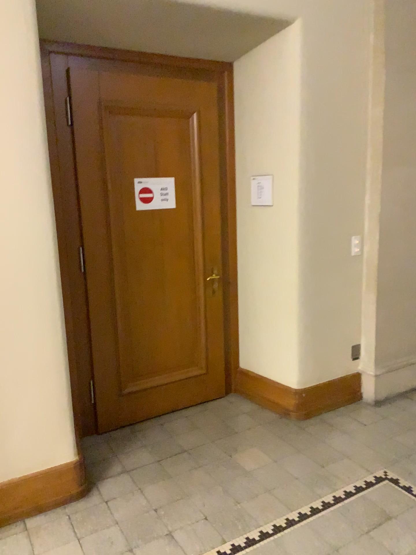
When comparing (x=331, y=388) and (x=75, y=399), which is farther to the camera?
(x=331, y=388)

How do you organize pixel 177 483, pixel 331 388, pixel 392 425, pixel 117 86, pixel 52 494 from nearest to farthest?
pixel 52 494 → pixel 177 483 → pixel 117 86 → pixel 392 425 → pixel 331 388

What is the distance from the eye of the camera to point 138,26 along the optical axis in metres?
2.65

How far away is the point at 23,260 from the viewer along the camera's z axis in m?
2.25

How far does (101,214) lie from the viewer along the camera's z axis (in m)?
2.98

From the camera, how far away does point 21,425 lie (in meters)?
2.35

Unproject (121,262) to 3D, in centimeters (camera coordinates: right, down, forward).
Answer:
(-58, -6, 310)

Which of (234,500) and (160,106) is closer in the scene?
(234,500)

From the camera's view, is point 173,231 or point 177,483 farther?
point 173,231

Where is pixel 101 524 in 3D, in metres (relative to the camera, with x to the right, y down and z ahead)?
(-0.53, 1.27, 2.31)

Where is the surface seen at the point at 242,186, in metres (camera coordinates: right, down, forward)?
(0.27, -0.63, 3.43)

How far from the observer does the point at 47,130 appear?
2.31 m

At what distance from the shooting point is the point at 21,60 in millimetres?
2170

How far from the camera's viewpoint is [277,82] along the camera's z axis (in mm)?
3037

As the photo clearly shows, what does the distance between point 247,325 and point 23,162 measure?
6.81 feet

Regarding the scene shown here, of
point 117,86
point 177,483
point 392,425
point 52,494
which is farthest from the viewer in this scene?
point 392,425

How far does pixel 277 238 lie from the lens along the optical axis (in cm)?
322

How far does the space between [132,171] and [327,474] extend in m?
2.23

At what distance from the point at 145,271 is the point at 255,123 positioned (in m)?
1.30

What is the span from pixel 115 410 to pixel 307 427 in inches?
53.4

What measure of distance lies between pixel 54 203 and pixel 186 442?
5.76ft

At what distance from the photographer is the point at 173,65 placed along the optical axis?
3105mm

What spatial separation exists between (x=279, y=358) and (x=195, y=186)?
139 centimetres
